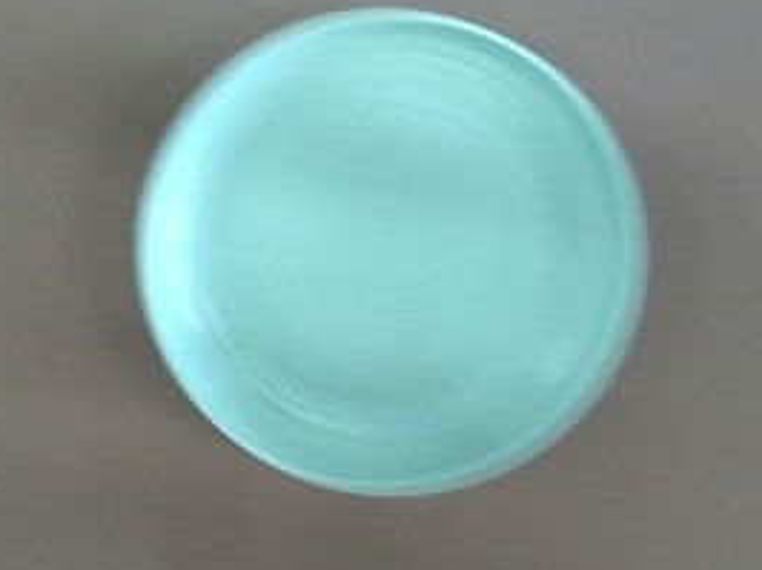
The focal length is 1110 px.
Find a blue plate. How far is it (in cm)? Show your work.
Pixel: (396, 230)
Edges: (138, 252), (645, 252)
Size in pixels = 645 − 138 = 507 px
Real size ≈ 20.0 cm
Distance = focal length × real size ÷ size in pixels = 1110 × 20.0 ÷ 507 = 43.8 cm
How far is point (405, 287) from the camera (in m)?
0.47
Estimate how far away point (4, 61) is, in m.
0.45
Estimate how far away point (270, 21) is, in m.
0.44
